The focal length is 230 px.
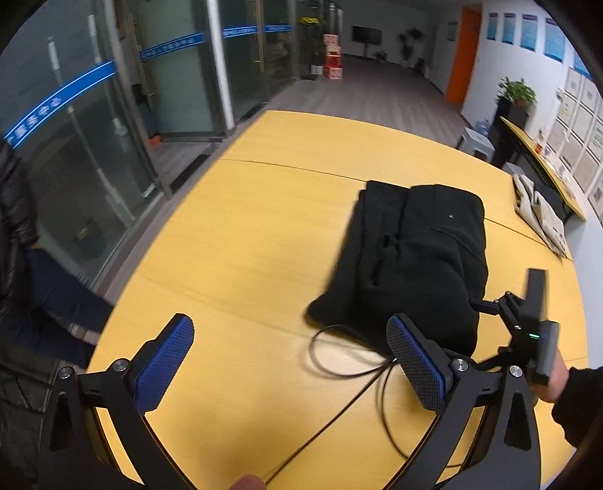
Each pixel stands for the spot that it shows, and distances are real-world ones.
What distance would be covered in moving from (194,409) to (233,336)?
134 mm

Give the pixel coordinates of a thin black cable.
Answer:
[348,375]

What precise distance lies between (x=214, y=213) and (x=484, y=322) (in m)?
0.578

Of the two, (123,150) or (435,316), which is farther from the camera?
(123,150)

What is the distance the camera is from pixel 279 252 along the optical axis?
40.3cm

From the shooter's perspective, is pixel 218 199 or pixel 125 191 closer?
pixel 218 199

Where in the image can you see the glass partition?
(60,101)

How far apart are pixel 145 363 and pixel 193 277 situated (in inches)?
13.17

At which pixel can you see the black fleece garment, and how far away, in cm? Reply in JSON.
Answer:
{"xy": [411, 256], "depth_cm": 29.7}

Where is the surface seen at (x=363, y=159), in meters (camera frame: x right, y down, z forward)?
(0.178, -0.237, 0.561)

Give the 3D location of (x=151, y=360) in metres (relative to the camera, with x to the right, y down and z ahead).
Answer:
(-0.056, 0.043, 0.070)

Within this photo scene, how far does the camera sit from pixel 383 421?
241 mm

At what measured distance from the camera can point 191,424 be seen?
24.1cm

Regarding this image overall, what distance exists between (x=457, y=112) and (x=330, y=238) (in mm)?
4489

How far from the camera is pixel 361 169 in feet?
1.750

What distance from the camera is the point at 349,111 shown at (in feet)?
7.723

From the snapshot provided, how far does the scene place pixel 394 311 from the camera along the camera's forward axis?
27.0 cm

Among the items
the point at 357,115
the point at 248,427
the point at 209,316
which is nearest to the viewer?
the point at 248,427

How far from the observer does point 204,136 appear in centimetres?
200.3

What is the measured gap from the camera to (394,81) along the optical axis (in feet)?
11.757
